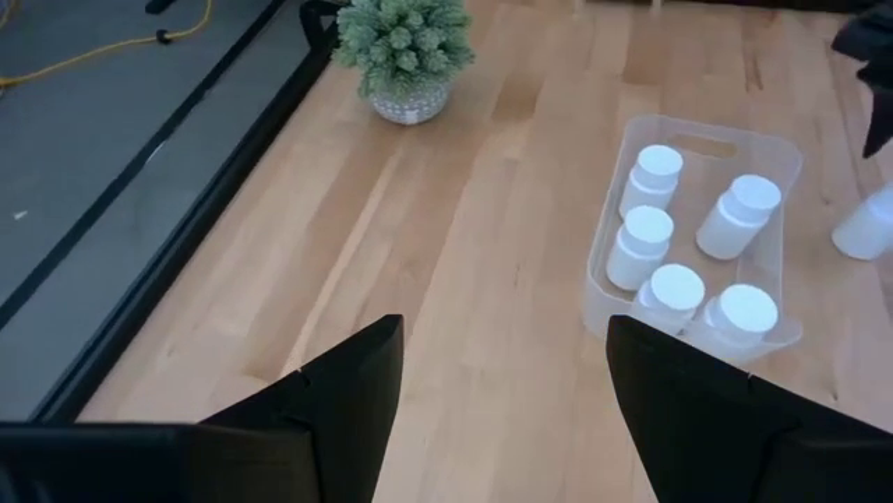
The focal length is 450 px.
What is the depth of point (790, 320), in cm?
38.2
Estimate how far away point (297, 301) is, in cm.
42.3
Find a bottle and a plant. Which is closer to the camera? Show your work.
Bottle: at (740, 215), depth ≈ 36.9 cm
Plant: at (405, 41), depth ≈ 44.4 cm
Compare the depths: 36.9 < 44.4
Closer to the camera: bottle
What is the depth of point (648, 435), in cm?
8.5
